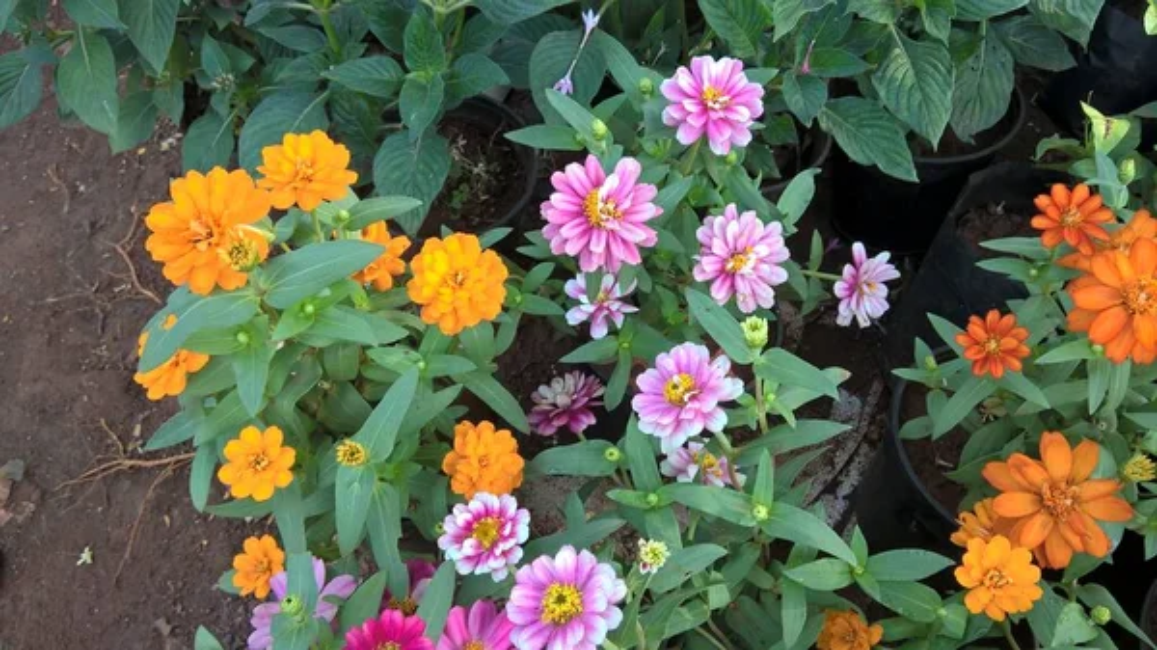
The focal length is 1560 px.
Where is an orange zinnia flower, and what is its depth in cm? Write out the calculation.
Position in the image: (1057, 500)
Opposite edges: (988, 463), (1107, 537)
Size in pixels = √((1107 − 988)² + (537 − 463)²) = 140 px
Real size ≈ 5.4 cm
Distance = focal length × real size ÷ size in pixels = 1560 × 5.4 ÷ 140 = 60.2 cm
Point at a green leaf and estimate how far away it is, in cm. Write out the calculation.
Position in the image: (315, 269)
Opposite edges: (265, 294), (378, 245)
Size in pixels = √((378 − 265)² + (294 − 245)²) = 123 px
Real size ≈ 4.5 cm
Distance = focal length × real size ÷ size in pixels = 1560 × 4.5 ÷ 123 = 57.1 cm
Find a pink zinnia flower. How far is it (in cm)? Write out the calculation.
Position in the image: (600, 215)
Opposite edges: (542, 209), (658, 215)
Size in pixels = √((658 − 542)² + (215 − 209)²) = 116 px
Real size ≈ 4.5 cm
Distance = focal length × real size ÷ size in pixels = 1560 × 4.5 ÷ 116 = 60.5 cm
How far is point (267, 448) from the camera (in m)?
0.60
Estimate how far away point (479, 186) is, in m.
0.90
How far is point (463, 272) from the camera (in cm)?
59.9
